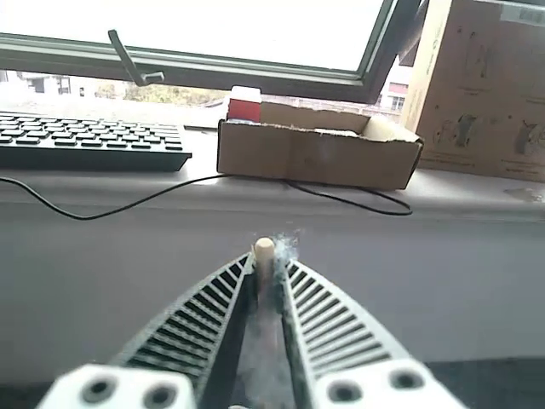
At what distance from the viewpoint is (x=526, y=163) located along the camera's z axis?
47.0 cm

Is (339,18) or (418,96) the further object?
(339,18)

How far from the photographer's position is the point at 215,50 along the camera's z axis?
706 millimetres

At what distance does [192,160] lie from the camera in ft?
1.260

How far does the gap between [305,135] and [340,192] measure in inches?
2.73

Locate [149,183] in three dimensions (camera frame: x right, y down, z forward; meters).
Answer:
(-0.104, -0.018, 0.324)

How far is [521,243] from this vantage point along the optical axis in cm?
47.7

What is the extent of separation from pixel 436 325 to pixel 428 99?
0.964ft

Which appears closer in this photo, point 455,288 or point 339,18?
point 455,288

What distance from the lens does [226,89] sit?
2.452ft

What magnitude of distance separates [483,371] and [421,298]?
0.172 m

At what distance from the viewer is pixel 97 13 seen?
0.628 meters

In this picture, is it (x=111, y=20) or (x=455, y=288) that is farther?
(x=111, y=20)

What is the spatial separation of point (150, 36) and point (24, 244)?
1.475 feet

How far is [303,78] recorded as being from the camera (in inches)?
30.05

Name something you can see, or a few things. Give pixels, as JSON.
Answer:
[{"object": "wooden chopstick", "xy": [265, 250]}]

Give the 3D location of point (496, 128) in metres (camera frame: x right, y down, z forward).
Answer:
(0.260, -0.089, 0.450)

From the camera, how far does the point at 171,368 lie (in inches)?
3.29
